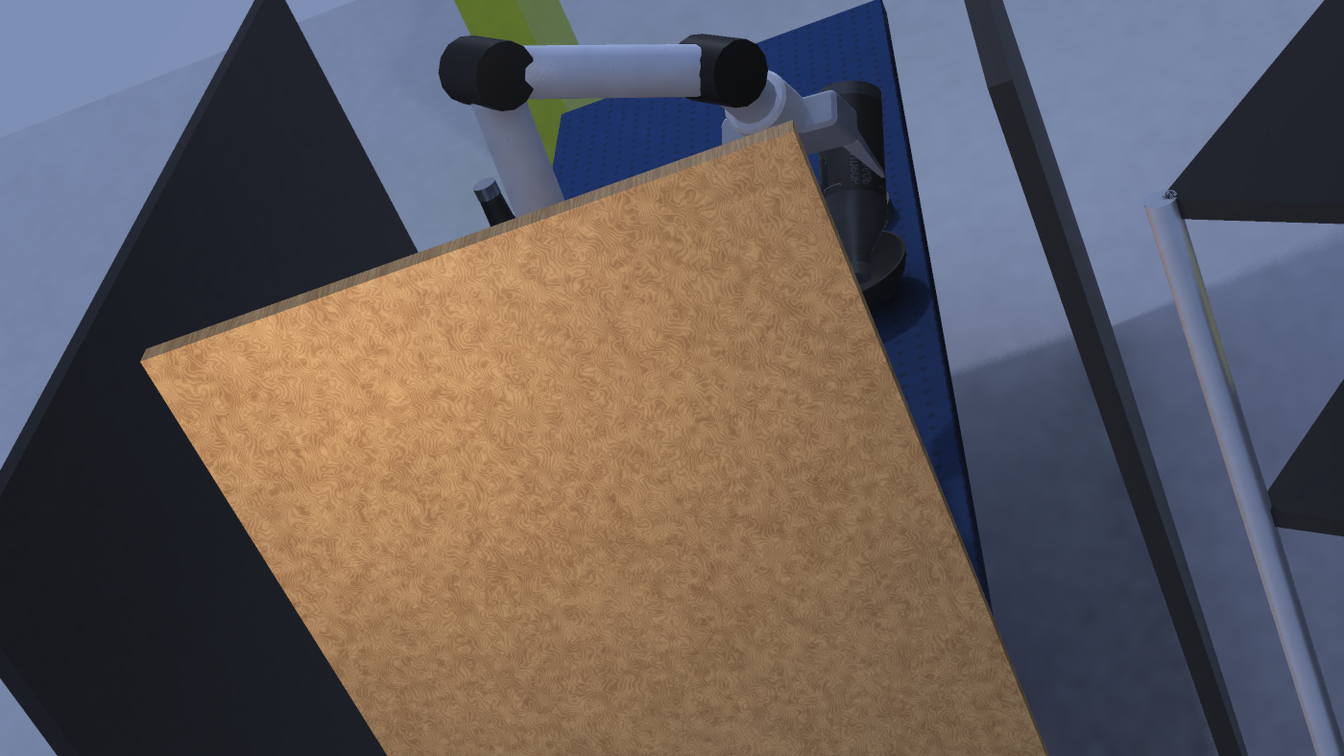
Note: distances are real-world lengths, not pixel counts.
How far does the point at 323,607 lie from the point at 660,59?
57.9cm

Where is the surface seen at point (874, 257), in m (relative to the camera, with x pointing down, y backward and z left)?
(-0.143, -2.414, -0.240)

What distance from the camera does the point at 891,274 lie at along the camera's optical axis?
2310 millimetres

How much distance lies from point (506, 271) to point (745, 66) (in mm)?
400

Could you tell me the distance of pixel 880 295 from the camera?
7.599 feet

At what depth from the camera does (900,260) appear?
232.3 cm

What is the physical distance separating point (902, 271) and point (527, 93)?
2.139 ft

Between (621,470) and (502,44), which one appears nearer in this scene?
(621,470)

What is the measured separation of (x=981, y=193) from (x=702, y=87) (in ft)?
7.290

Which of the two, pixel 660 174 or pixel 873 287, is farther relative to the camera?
pixel 873 287

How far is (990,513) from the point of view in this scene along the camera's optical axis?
10.340 feet

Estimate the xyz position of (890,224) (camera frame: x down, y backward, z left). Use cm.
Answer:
(-19.1, -251.9, -27.1)

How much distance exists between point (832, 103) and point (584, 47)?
0.262 metres

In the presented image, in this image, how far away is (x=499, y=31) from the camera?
4.559m

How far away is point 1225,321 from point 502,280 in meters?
2.028

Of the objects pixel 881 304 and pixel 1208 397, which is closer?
pixel 1208 397

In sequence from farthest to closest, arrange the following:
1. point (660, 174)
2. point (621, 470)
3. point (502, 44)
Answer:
point (502, 44) > point (621, 470) > point (660, 174)

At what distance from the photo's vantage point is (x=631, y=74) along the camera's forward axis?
6.075ft

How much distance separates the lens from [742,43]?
186.0 centimetres

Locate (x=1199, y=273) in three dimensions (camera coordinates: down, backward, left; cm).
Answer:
(-6.4, -125.5, -32.6)

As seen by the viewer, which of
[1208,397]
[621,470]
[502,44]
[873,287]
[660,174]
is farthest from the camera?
[873,287]

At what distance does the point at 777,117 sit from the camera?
1933 millimetres

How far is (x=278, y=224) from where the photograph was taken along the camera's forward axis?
2.857 meters
